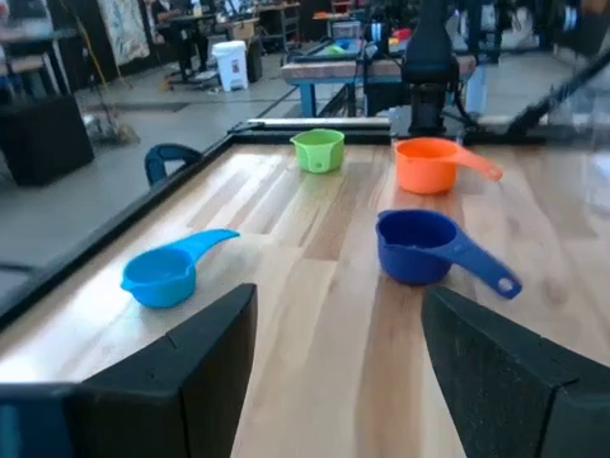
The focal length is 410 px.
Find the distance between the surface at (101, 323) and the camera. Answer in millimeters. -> 373 mm
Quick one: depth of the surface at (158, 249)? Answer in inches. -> 16.3 in
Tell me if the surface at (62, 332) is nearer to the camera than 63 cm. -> yes
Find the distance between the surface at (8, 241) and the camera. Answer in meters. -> 2.410 m
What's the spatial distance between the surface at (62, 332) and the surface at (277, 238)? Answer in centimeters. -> 23.3 cm
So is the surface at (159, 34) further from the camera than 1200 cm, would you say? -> no
